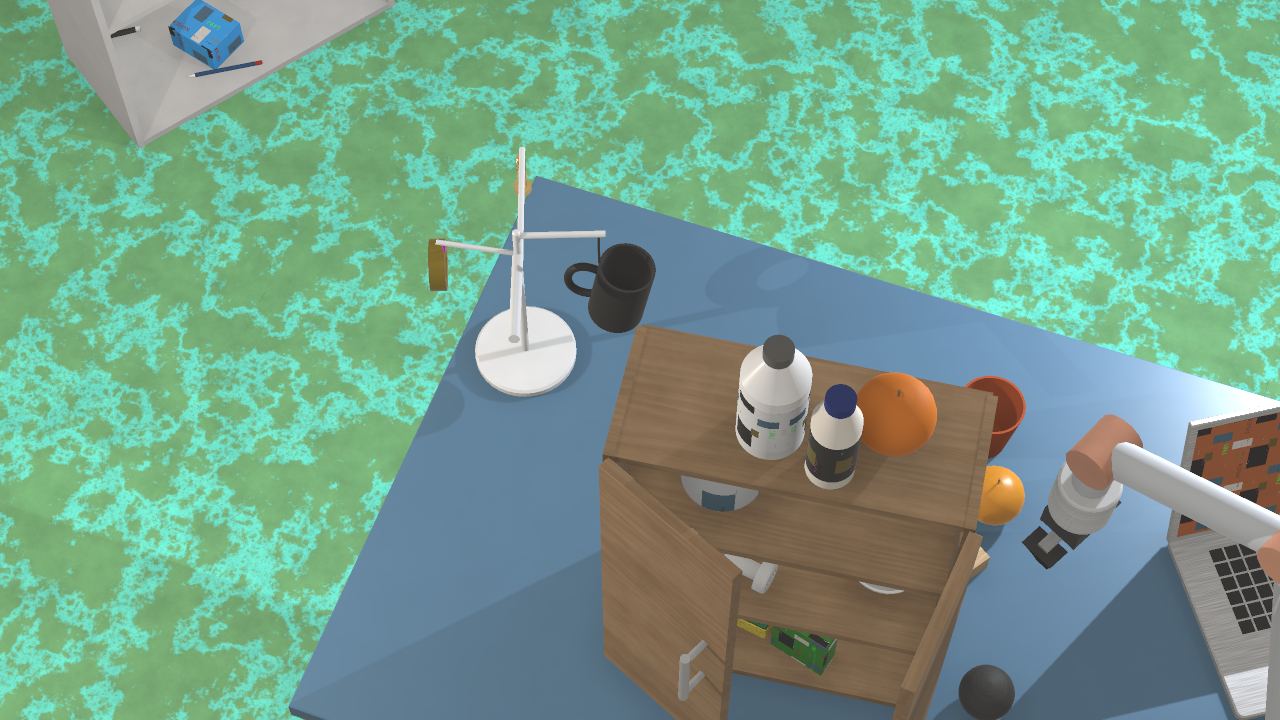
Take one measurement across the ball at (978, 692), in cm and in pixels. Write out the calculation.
Real size: about 6.3 cm
Edges: (958, 692), (1014, 692)
Size in pixels = 1014 - 958 = 56 px
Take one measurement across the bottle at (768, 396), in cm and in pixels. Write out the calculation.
Real size: about 6.6 cm
Edges: (738, 394), (808, 400)
Size in pixels = sqrt((808 - 738)^2 + (400 - 394)^2) = 70 px
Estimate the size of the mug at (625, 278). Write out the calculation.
Real size: about 9.8 cm
Edges: (588, 307), (652, 258)
Size in pixels = sqrt((652 - 588)^2 + (307 - 258)^2) = 81 px
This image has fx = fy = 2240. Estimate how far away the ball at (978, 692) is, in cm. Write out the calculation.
Depth = focal length * real size / size in pixels = 2240 * 6.3 / 56 = 252.0 cm
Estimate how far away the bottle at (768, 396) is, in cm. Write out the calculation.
Depth = focal length * real size / size in pixels = 2240 * 6.6 / 70 = 211.2 cm
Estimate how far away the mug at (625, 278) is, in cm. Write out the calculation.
Depth = focal length * real size / size in pixels = 2240 * 9.8 / 81 = 271.0 cm
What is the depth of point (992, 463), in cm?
275.5
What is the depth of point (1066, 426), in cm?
278.1
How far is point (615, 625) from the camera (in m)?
2.513
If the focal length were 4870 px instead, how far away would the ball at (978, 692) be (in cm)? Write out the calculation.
Depth = focal length * real size / size in pixels = 4870 * 6.3 / 56 = 547.9 cm
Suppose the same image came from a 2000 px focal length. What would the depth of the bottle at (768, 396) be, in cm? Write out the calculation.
Depth = focal length * real size / size in pixels = 2000 * 6.6 / 70 = 188.6 cm
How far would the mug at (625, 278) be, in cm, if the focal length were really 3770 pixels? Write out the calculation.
Depth = focal length * real size / size in pixels = 3770 * 9.8 / 81 = 456.1 cm
